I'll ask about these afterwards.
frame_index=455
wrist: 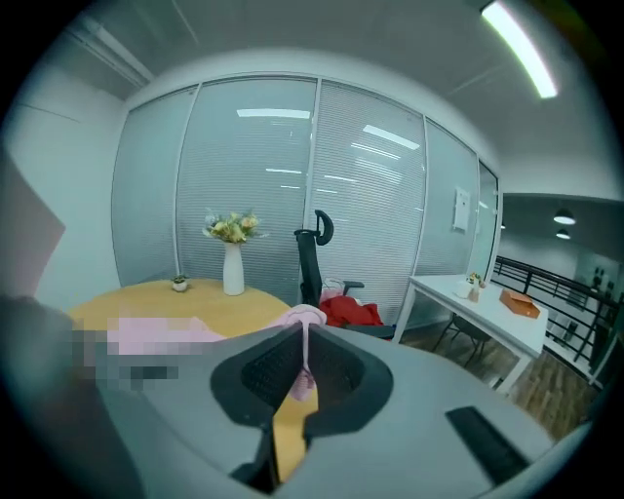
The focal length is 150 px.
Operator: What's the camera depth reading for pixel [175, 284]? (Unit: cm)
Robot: About 51.1 centimeters.
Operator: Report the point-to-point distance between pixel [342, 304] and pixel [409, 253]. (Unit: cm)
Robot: Roughly 89.6 centimeters.
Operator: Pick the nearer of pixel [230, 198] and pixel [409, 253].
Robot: It looks like pixel [230, 198] is nearer.
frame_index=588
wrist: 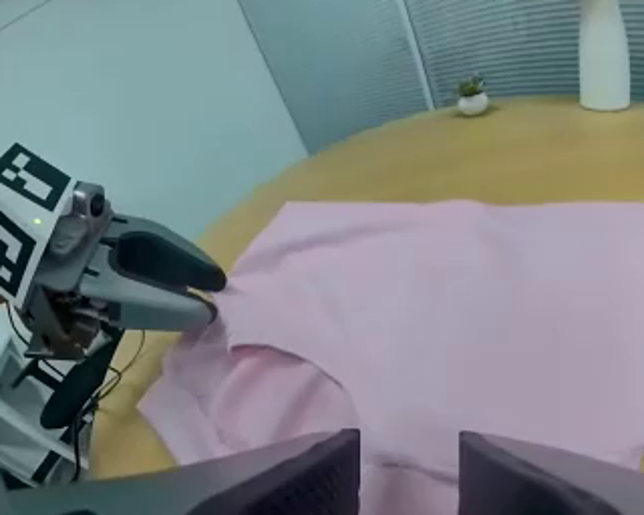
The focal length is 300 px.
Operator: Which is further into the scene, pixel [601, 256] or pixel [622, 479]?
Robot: Pixel [601, 256] is farther.
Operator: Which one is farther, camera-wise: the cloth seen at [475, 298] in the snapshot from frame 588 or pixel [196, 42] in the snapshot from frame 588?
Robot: Pixel [196, 42] in the snapshot from frame 588 is further.
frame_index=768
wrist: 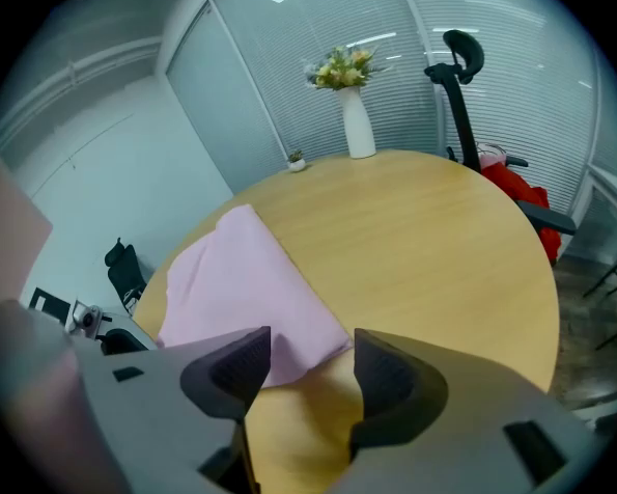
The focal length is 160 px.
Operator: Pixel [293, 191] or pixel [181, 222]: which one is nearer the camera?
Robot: pixel [293, 191]
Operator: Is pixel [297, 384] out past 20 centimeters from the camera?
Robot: no
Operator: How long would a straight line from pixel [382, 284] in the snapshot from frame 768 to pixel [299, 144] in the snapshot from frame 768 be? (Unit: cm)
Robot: Estimated: 123.1 centimeters.
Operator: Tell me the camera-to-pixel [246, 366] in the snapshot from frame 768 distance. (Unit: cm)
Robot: 6.3 centimeters from the camera.
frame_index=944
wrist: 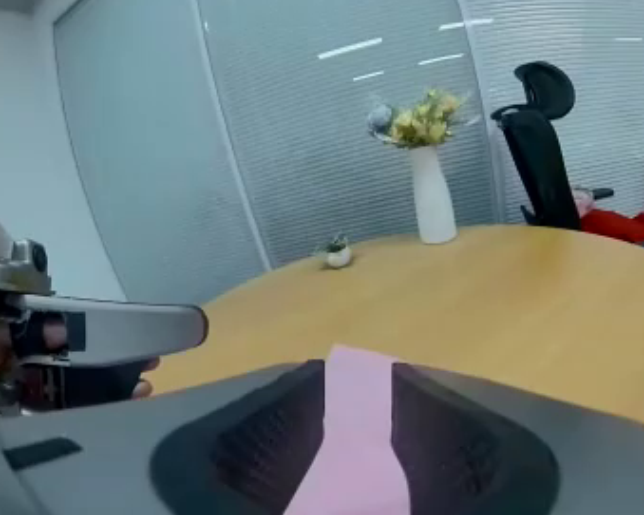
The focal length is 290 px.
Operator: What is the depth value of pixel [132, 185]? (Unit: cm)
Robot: Maybe 135.7 centimeters.
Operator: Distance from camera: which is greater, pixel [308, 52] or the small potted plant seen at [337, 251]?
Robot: Pixel [308, 52] is the farther one.
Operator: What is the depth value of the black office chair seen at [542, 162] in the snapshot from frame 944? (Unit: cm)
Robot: 59.5 centimeters or so.
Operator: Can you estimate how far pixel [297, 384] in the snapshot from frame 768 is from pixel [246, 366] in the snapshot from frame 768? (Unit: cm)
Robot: The distance is about 7.0 centimeters.
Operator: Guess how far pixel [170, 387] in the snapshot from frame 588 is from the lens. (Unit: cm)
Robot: 26.2 centimeters or so.
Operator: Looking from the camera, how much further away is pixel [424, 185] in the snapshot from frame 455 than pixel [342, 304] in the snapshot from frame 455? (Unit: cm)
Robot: My estimate is 31.1 centimeters.
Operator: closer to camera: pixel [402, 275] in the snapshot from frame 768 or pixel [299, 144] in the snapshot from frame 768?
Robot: Pixel [402, 275] in the snapshot from frame 768 is in front.
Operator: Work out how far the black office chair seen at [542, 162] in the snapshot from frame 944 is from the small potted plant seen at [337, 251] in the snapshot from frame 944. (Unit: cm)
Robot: Just about 59.5 centimeters.
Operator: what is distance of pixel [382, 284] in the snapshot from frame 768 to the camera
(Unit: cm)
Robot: It's 14.2 centimeters away.
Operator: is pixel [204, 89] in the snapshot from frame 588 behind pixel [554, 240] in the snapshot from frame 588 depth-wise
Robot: yes
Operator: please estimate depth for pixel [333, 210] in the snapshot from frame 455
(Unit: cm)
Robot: About 105.5 centimeters from the camera.
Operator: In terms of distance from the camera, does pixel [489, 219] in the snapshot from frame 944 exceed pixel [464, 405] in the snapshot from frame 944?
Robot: yes
